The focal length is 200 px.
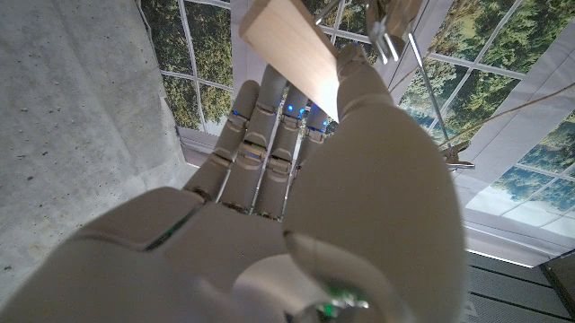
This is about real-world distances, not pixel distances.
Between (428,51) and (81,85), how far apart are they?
86.2 centimetres

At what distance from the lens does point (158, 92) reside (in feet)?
2.36

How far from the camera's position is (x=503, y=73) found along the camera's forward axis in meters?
0.47

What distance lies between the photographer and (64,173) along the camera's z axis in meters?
0.52

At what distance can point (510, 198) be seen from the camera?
0.66 metres

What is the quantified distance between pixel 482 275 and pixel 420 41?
1.83 metres

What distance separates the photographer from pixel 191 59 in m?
0.60

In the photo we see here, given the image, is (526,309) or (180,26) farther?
(526,309)

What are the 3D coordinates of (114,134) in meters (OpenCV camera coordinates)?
(-0.555, -0.100, 0.627)

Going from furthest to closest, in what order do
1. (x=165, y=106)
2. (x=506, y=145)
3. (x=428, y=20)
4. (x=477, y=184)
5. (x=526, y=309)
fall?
(x=526, y=309), (x=165, y=106), (x=477, y=184), (x=506, y=145), (x=428, y=20)

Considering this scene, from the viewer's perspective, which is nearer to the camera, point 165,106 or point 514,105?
point 514,105

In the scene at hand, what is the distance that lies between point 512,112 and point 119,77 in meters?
1.10

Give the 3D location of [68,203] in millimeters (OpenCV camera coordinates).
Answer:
(-609, 88, 546)

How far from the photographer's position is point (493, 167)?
607 millimetres

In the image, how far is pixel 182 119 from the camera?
0.76m

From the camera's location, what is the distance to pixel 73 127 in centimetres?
51.5

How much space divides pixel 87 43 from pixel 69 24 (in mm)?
45
